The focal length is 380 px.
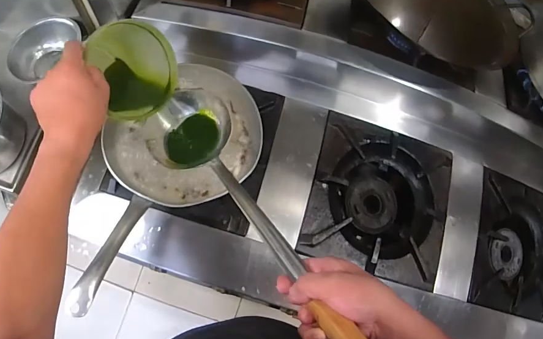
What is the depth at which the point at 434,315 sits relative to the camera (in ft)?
2.25

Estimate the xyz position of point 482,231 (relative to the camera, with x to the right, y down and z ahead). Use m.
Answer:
(0.484, 0.126, 0.746)

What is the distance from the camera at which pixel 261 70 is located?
91.1 cm

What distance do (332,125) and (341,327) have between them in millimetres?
523

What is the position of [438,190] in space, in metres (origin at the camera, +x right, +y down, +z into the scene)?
(0.373, 0.039, 0.773)

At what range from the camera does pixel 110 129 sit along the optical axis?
0.65 metres

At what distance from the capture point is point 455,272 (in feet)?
2.31

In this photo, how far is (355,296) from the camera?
33.8 cm

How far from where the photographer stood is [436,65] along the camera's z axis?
0.81 m

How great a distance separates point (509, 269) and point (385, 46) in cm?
60.8

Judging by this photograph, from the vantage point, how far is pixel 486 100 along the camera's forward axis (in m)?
0.75

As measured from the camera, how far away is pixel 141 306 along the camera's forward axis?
4.491 feet

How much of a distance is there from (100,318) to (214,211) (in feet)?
3.37

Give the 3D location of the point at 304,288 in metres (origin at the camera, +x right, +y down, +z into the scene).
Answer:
(0.035, 0.114, 0.354)

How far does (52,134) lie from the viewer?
37.6 centimetres
